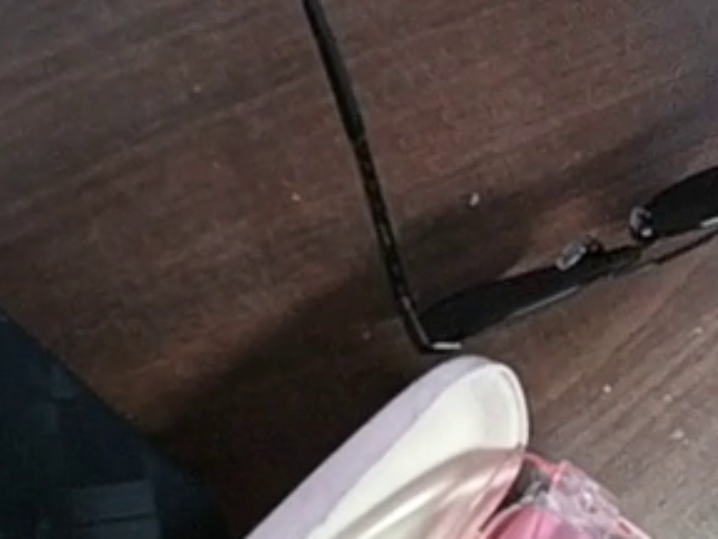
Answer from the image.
**Question:** What depth would a depth sensor at the camera report for pixel (714, 437)?
**Answer:** 0.256 metres.

**Question:** Give me the range from the camera to pixel (507, 400).
**Answer:** 0.200 metres.

**Question:** What is the Euclidean distance between pixel (507, 400) and pixel (459, 116)?
**Answer:** 0.101 metres.

**Question:** Find the real distance, not the image one, between pixel (537, 507) and pixel (11, 86).
**Answer:** 0.188 metres.

**Question:** Which is further into the scene, pixel (459, 116) or pixel (537, 507)?
**Answer:** Pixel (459, 116).

